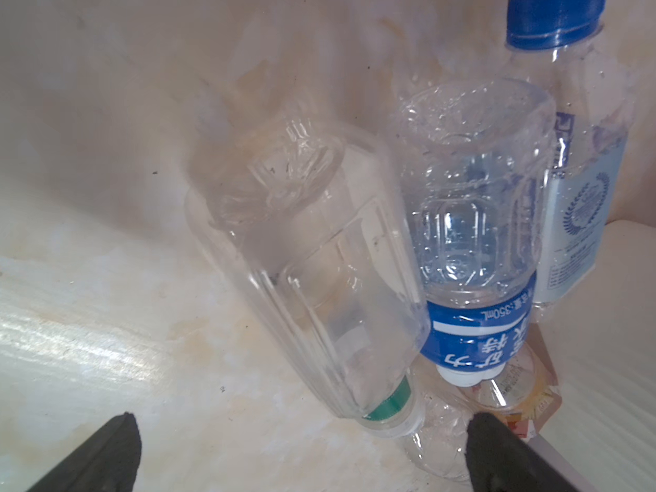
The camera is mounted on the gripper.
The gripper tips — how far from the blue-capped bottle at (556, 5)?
16.8 cm
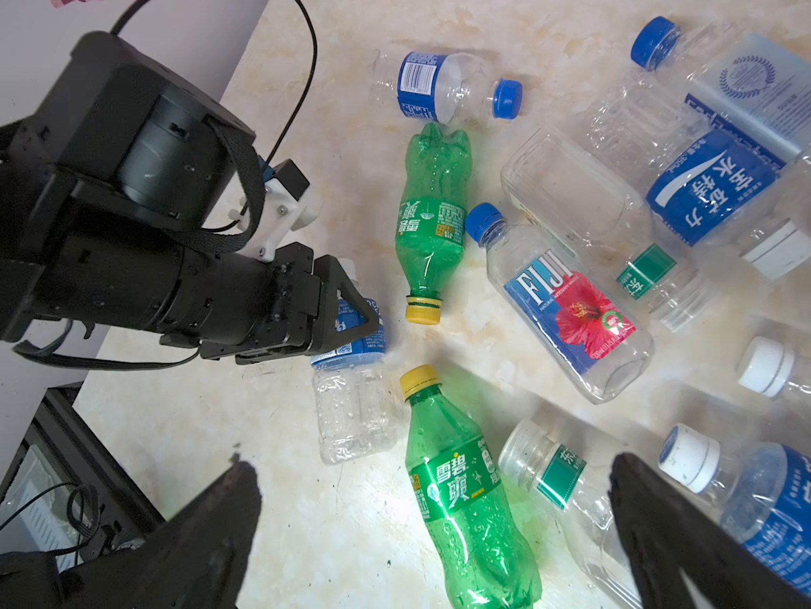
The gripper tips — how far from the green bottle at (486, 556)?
18.4 cm
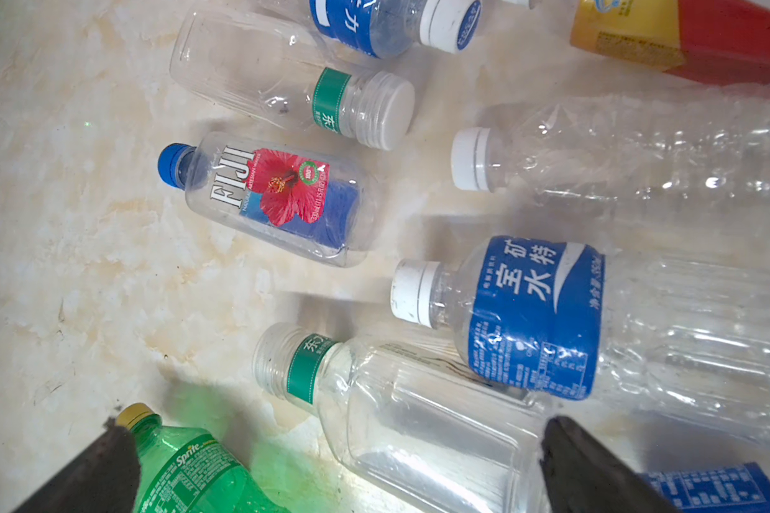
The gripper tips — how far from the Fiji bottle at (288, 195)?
16.2 cm
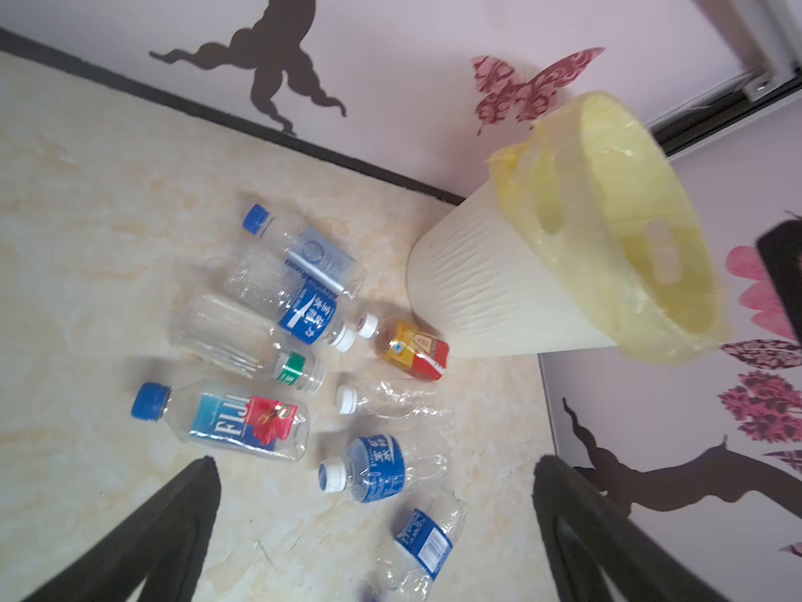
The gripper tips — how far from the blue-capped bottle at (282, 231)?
35.5 cm
